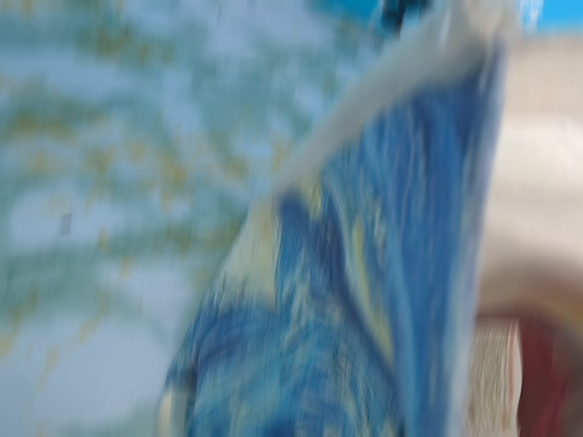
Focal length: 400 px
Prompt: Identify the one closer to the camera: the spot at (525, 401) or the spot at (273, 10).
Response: spot at (525, 401)

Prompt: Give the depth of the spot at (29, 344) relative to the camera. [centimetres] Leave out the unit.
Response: 28.1

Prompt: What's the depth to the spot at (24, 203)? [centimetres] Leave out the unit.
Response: 30.3

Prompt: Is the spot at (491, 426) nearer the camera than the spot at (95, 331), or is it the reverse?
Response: spot at (491, 426)

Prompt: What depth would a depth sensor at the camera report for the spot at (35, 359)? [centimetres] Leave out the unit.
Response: 27.9

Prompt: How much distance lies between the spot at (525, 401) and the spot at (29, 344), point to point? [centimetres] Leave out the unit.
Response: 28.5

